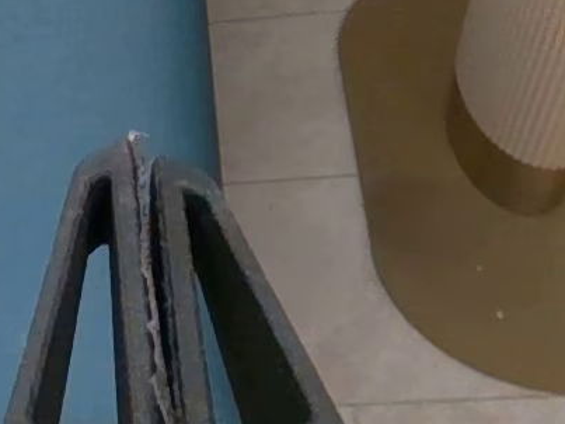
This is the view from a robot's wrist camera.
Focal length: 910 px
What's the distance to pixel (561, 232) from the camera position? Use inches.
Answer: 48.9
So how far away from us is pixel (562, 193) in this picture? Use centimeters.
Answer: 124.2
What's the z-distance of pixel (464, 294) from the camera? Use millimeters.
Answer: 1184
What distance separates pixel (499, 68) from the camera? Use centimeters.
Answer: 111.9
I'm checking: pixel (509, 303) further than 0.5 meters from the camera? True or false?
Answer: True.
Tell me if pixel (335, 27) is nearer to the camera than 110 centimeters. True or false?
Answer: False.
